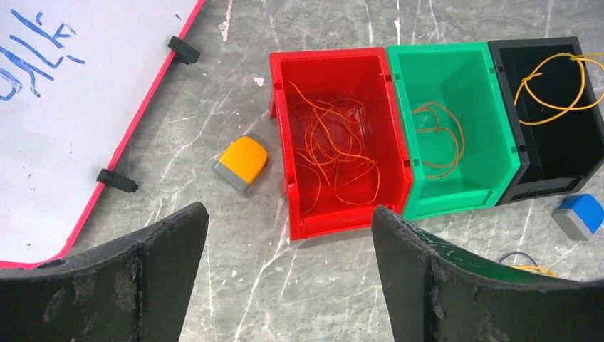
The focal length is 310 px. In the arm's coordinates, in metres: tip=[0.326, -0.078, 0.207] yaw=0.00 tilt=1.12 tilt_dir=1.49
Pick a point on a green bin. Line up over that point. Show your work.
Green bin: at (443, 73)
Spot straight below the gripper: (266, 227)
Error right in the picture ≈ 0.205 m
Error up in the picture ≈ 0.188 m
Picture right, in the arm's axes = (cos(yaw), sin(yaw)) = (cos(0.00), sin(0.00)) = (1.000, 0.000)
Picture up, in the arm's axes = (-sin(yaw), cos(yaw)) = (0.000, 1.000)
Move = error right × picture right + error up × picture up = 0.205 × (1.000, 0.000) + 0.188 × (0.000, 1.000) = (0.205, 0.188) m
New position = tip + move = (0.326, -0.078) + (0.205, 0.188) = (0.531, 0.110) m
Length of the move = √(0.205² + 0.188²) = 0.278 m
Lined up before the move (within 0.02 m)? 0.278 ≥ 0.02, so no
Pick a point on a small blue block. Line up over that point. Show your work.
Small blue block: at (578, 215)
Spot straight below the gripper: (266, 227)
Error right in the picture ≈ 0.385 m
Error up in the picture ≈ 0.021 m
Picture right, in the arm's axes = (cos(yaw), sin(yaw)) = (cos(0.00), sin(0.00)) = (1.000, 0.000)
Picture up, in the arm's axes = (-sin(yaw), cos(yaw)) = (0.000, 1.000)
Move = error right × picture right + error up × picture up = 0.385 × (1.000, 0.000) + 0.021 × (0.000, 1.000) = (0.385, 0.021) m
New position = tip + move = (0.326, -0.078) + (0.385, 0.021) = (0.711, -0.057) m
Length of the move = √(0.385² + 0.021²) = 0.386 m
Lined up before the move (within 0.02 m)? 0.386 ≥ 0.02, so no
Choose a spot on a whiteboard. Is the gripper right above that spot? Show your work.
Whiteboard: at (87, 55)
Spot straight below the gripper: (266, 227)
Error right in the picture ≈ -0.165 m
Error up in the picture ≈ 0.139 m
Picture right, in the arm's axes = (cos(yaw), sin(yaw)) = (cos(0.00), sin(0.00)) = (1.000, 0.000)
Picture up, in the arm's axes = (-sin(yaw), cos(yaw)) = (0.000, 1.000)
Move = error right × picture right + error up × picture up = -0.165 × (1.000, 0.000) + 0.139 × (0.000, 1.000) = (-0.165, 0.139) m
New position = tip + move = (0.326, -0.078) + (-0.165, 0.139) = (0.161, 0.061) m
Length of the move = √((-0.165)² + 0.139²) = 0.216 m
Lined up (within 0.02 m)? 0.216 ≥ 0.02, so no
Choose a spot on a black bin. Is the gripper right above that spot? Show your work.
Black bin: at (558, 145)
Spot straight below the gripper: (266, 227)
Error right in the picture ≈ 0.357 m
Error up in the picture ≈ 0.106 m
Picture right, in the arm's axes = (cos(yaw), sin(yaw)) = (cos(0.00), sin(0.00)) = (1.000, 0.000)
Picture up, in the arm's axes = (-sin(yaw), cos(yaw)) = (0.000, 1.000)
Move = error right × picture right + error up × picture up = 0.357 × (1.000, 0.000) + 0.106 × (0.000, 1.000) = (0.357, 0.106) m
New position = tip + move = (0.326, -0.078) + (0.357, 0.106) = (0.683, 0.028) m
Length of the move = √(0.357² + 0.106²) = 0.372 m
Lined up (within 0.02 m)? 0.372 ≥ 0.02, so no
